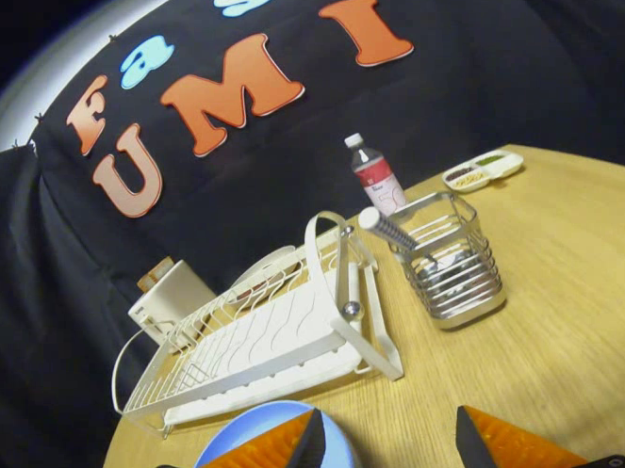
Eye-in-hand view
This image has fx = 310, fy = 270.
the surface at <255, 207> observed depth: 86 cm
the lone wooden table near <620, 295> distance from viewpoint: 15 cm
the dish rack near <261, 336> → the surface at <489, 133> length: 76 cm
